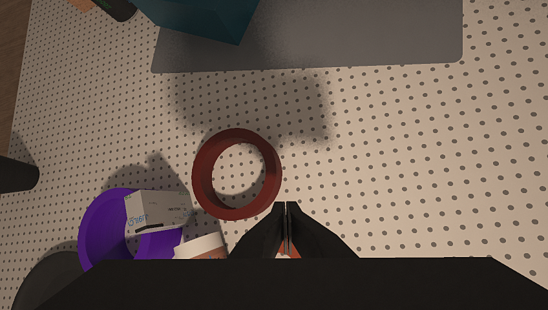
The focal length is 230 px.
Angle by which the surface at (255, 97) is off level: 0 deg
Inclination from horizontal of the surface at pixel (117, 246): 90 deg
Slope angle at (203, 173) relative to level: 89 deg
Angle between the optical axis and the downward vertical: 20 deg
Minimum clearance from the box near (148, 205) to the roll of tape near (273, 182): 0.8 inches
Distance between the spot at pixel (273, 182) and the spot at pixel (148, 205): 4.6 inches
